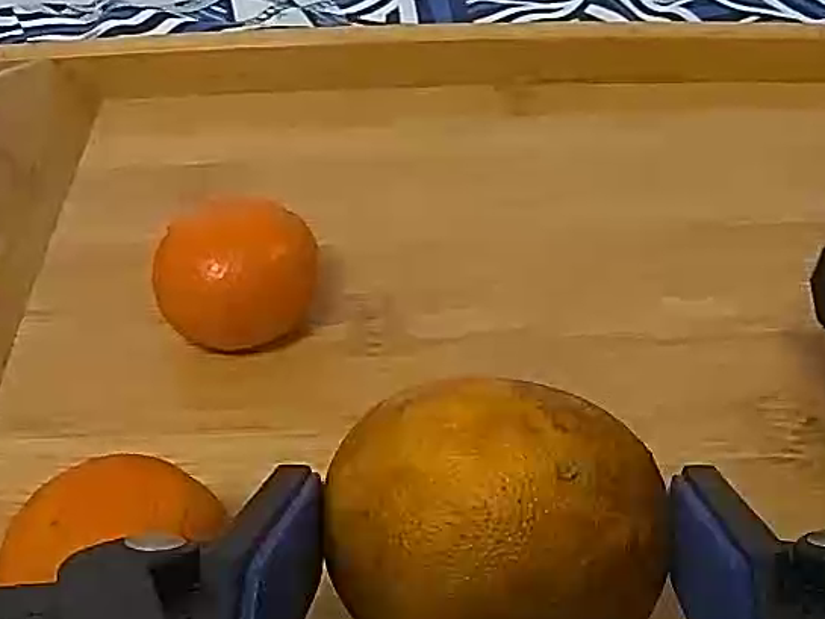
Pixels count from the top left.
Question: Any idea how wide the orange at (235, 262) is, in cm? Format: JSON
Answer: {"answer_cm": 3.4}

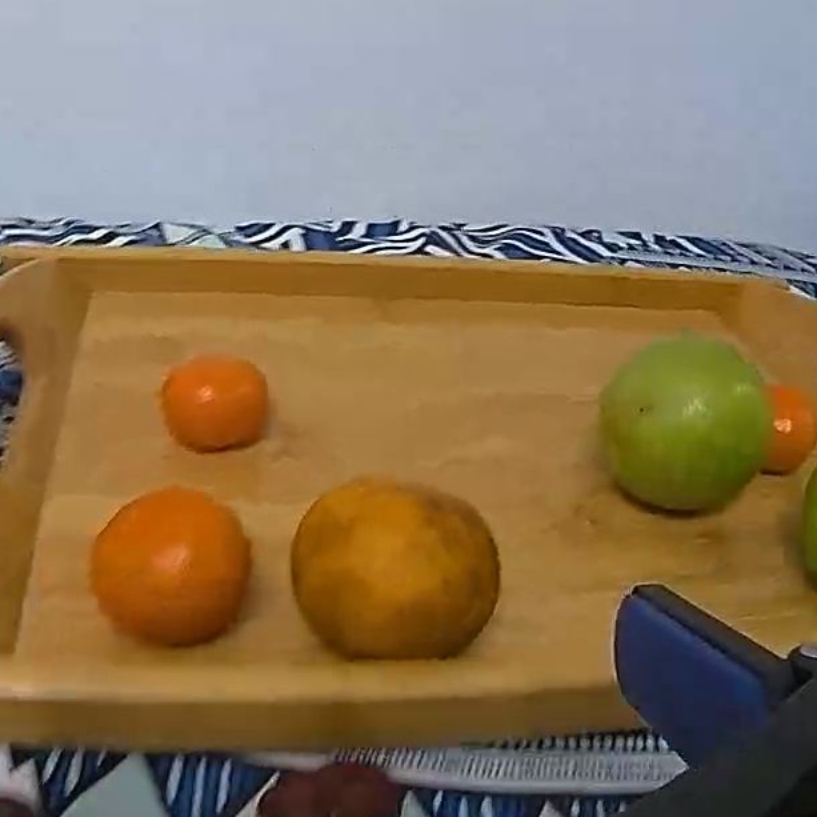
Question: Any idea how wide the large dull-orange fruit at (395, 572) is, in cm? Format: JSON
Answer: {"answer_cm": 4.9}

